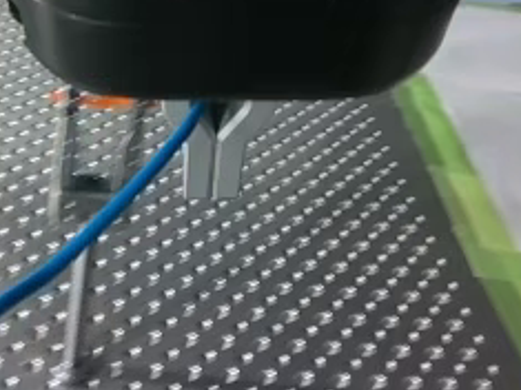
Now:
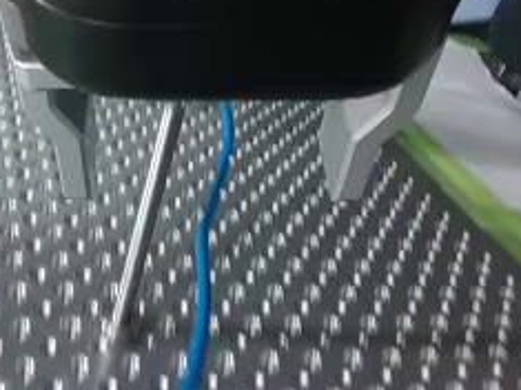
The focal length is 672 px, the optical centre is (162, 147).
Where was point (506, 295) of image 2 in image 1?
[465, 356]
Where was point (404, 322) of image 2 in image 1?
[341, 378]
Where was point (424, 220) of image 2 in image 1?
[414, 267]
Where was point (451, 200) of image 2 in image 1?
[457, 243]
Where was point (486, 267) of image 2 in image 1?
[459, 323]
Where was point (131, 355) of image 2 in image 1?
out of view
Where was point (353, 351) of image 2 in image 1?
out of view
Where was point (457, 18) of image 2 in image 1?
out of view
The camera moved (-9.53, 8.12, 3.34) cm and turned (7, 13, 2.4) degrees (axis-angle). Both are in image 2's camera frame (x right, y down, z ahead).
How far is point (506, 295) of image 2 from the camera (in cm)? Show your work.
Same point in image 1: (465, 356)
Lens distortion: small
With the camera's turn undone = (465, 356) rotated by (-7, -13, -2.4) degrees = (314, 421)
Parallax in x = 314 - 506 = -192 px
Pixels from centre = 314 - 162 = 152 px
Depth = (focal length × move right - pixels from centre × move ahead) / parallax = (672 × (-9.53) - 152 × 3.34) / (-192) = (-6404.16 - 507.68) / (-192) = -6911.84 / (-192) = 36.0 cm
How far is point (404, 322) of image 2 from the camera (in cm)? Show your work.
Same point in image 1: (341, 378)
Lens distortion: small
With the camera's turn undone = (341, 378) rotated by (-7, -13, -2.4) degrees = (200, 459)
Parallax in x = 200 - 404 = -204 px
Pixels from centre = 200 - 162 = 38 px
Depth = (focal length × move right - pixels from centre × move ahead) / parallax = (672 × (-9.53) - 38 × 3.34) / (-204) = (-6404.16 - 126.92) / (-204) = -6531.08 / (-204) = 32.0 cm
